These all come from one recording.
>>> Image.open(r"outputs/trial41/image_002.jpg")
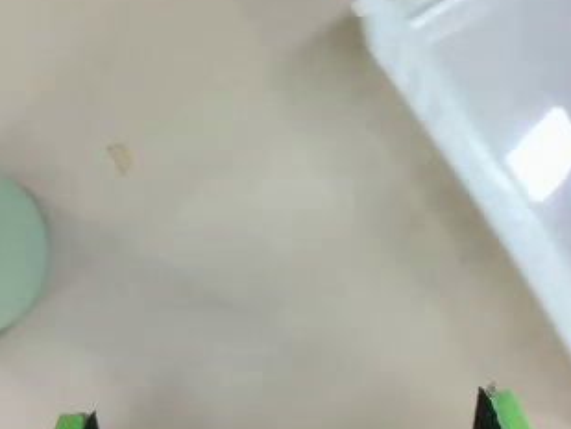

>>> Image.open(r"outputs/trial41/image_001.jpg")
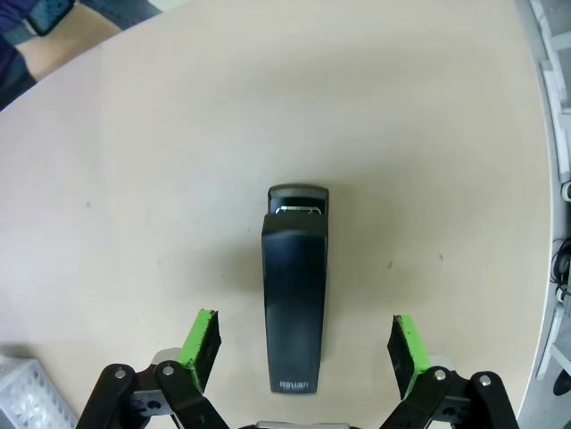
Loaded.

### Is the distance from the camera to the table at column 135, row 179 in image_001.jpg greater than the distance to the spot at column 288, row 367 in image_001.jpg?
yes

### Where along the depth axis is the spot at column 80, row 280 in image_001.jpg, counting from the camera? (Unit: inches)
8.4 inches.

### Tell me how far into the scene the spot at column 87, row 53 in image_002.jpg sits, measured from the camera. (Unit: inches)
Somewhere near 10.5 inches.

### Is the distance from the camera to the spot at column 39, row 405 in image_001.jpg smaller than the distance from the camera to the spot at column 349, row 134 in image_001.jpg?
no

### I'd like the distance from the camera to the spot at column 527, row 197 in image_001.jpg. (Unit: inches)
6.1 inches from the camera.

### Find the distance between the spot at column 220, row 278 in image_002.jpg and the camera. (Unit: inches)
Close to 9.8 inches.

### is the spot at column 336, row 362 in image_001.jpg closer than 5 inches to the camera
no

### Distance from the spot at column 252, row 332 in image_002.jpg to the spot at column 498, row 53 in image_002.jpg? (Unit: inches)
I'd say 5.7 inches.

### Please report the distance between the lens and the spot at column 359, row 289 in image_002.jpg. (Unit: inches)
Roughly 9.7 inches from the viewpoint.

